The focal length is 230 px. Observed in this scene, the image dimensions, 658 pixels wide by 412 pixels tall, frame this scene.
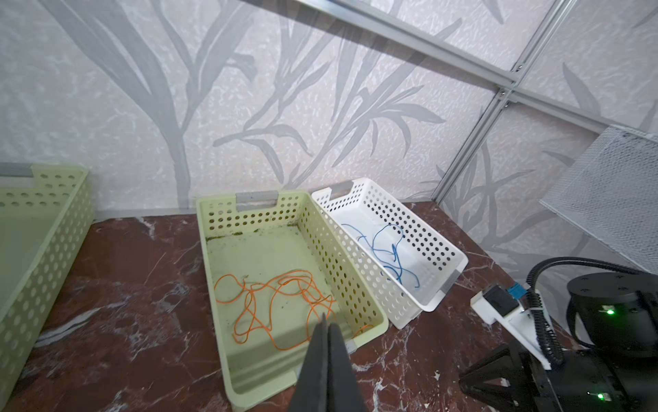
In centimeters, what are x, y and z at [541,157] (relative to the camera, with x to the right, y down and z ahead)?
(57.3, -11.9, 61.7)

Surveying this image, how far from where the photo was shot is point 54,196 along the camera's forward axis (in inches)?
14.31

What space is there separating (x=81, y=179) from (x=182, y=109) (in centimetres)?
17.4

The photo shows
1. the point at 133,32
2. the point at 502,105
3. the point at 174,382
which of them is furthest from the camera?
the point at 502,105

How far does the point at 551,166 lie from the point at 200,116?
83.5cm

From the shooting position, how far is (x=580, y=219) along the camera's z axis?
0.499 meters

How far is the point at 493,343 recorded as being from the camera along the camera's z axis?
447mm

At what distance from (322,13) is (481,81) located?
1.612 ft

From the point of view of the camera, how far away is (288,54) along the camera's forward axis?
0.407m

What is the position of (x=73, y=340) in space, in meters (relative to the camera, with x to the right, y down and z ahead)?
(-0.303, 0.151, 0.274)

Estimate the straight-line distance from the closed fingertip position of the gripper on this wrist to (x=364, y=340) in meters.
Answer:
0.227

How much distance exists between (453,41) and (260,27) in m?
0.429

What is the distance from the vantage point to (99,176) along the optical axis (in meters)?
0.400

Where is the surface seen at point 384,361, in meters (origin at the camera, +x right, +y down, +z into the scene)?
(0.088, 0.229, 0.362)

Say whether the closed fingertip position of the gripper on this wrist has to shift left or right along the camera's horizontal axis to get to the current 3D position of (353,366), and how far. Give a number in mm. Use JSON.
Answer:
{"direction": "right", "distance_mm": 39}

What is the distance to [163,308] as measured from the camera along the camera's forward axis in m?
0.327

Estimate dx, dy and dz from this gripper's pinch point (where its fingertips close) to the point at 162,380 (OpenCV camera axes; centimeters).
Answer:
(-19.4, 14.2, 17.7)

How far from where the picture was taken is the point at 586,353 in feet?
0.872

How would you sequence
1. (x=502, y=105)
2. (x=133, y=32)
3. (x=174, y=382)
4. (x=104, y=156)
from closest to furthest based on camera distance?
(x=174, y=382)
(x=133, y=32)
(x=104, y=156)
(x=502, y=105)

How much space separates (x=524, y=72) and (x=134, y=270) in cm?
97.2

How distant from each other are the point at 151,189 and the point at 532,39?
968mm

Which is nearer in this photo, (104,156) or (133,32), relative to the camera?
(133,32)

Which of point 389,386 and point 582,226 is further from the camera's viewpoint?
point 582,226

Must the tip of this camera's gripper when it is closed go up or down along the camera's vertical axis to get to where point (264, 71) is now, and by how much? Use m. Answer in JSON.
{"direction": "up", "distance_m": 0.271}

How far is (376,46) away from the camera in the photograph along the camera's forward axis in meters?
0.462

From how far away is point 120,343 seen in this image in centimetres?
28.5

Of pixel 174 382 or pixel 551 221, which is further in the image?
pixel 551 221
